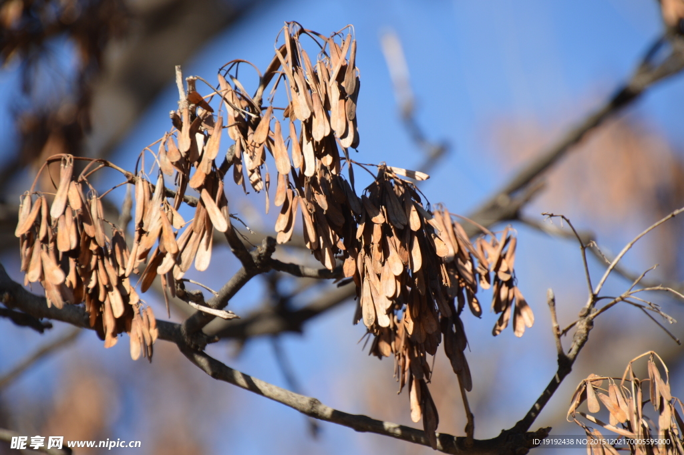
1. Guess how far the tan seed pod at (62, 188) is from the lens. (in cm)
41.4 cm
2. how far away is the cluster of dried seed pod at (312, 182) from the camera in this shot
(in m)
0.406 m
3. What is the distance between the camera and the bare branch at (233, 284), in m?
0.440 m
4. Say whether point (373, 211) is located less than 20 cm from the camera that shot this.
No
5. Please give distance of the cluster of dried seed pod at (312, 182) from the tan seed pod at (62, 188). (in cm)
12.8 cm
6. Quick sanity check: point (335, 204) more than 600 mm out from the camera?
No
